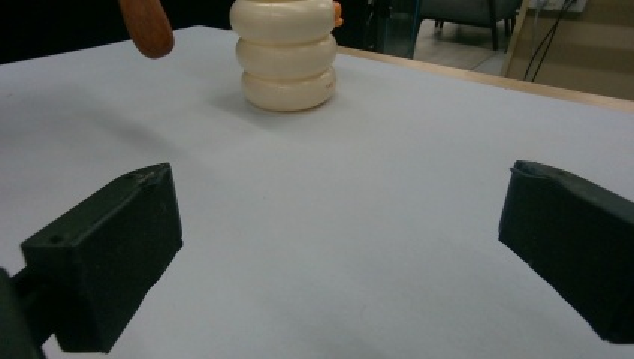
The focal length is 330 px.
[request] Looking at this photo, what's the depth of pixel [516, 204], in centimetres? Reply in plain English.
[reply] Looking through the camera, pixel [516, 204] is about 8.6 cm away.
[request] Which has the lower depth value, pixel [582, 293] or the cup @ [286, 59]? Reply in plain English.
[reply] Of pixel [582, 293] and the cup @ [286, 59], the lower depth value goes to pixel [582, 293].
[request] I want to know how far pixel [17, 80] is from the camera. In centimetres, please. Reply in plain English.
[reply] Pixel [17, 80] is at a depth of 42.6 cm.
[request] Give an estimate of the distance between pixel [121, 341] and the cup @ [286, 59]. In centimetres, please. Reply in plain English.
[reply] distance from pixel [121, 341] to the cup @ [286, 59] is roughly 24.5 cm
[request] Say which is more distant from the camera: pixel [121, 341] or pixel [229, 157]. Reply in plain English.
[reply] Comparing how far pixel [121, 341] and pixel [229, 157] are from the camera, the farther is pixel [229, 157].
